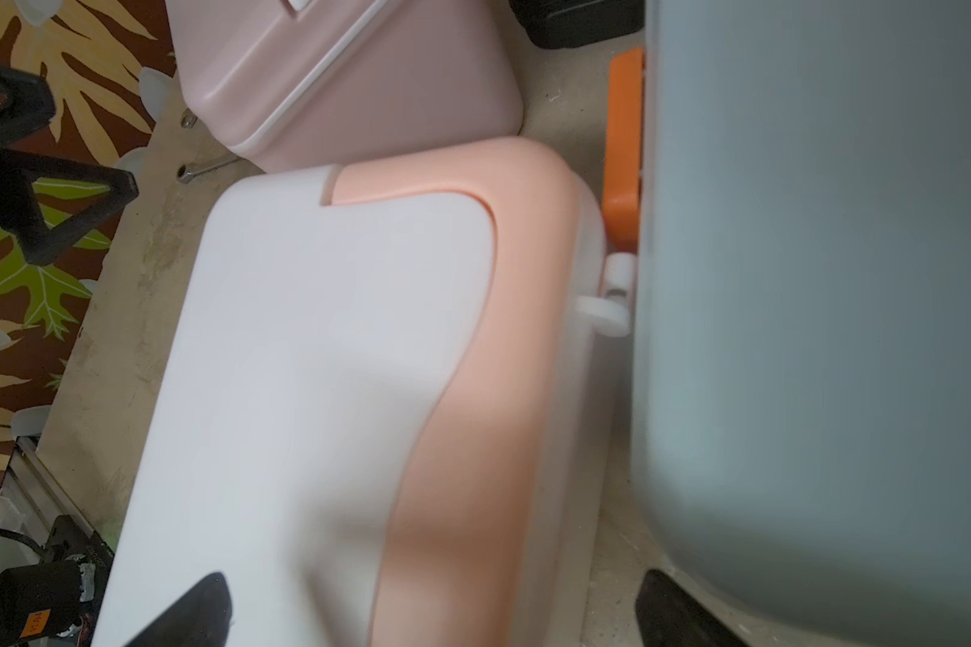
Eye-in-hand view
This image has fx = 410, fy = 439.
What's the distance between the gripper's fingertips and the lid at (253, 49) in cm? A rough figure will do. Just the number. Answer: 22
